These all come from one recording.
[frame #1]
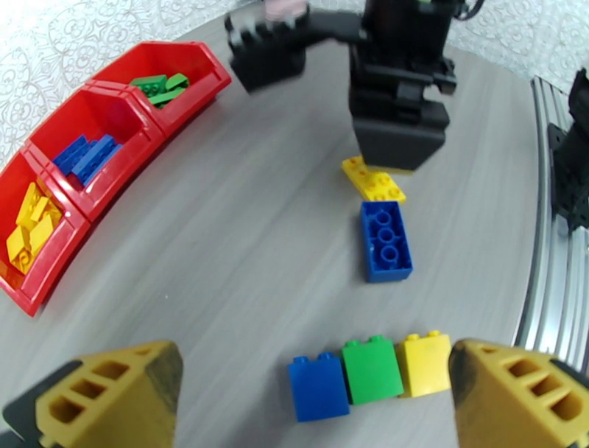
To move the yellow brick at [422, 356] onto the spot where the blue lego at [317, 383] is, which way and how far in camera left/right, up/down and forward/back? Left 6.7 centimetres, down 1.0 centimetres, back 0.7 centimetres
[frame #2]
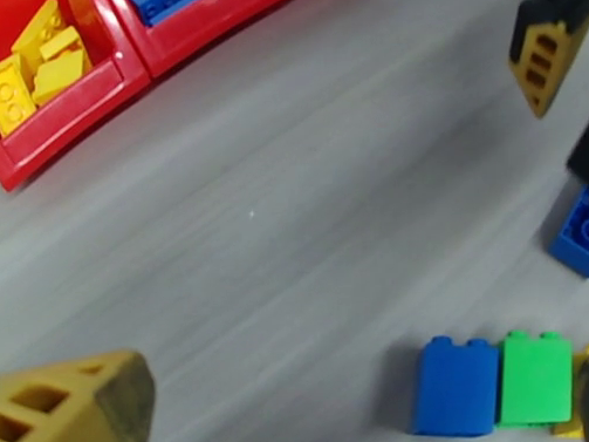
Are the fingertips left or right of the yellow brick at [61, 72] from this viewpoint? Right
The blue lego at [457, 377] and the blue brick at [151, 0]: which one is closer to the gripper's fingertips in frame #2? The blue lego
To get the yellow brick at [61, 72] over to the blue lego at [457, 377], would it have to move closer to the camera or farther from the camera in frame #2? Closer
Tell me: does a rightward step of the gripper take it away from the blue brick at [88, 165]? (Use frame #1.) Yes
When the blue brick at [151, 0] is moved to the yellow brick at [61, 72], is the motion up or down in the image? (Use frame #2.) Down
